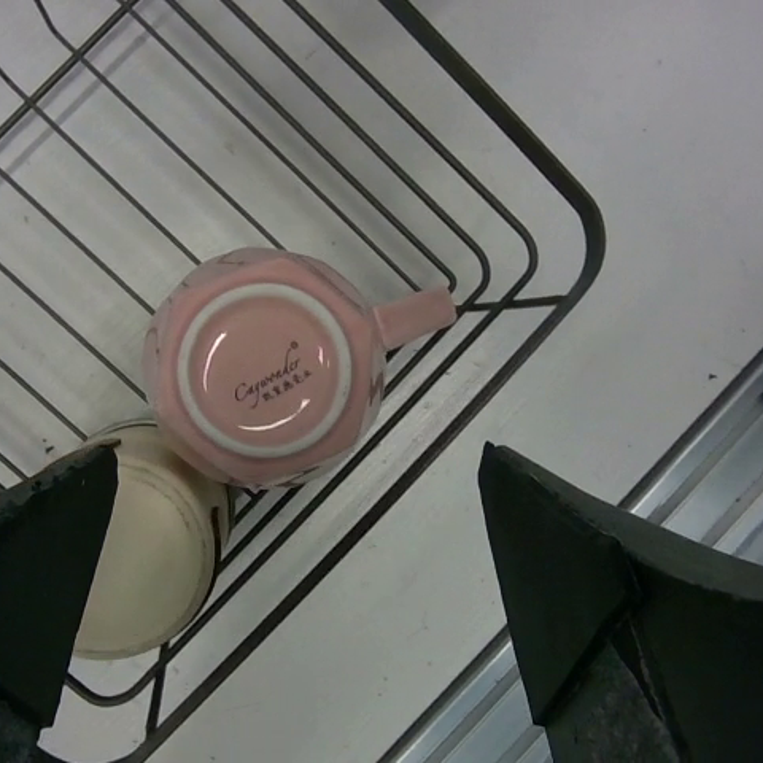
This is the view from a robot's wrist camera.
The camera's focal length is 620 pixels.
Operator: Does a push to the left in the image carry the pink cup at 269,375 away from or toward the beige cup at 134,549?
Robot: toward
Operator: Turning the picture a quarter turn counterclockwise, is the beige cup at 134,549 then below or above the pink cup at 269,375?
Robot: below
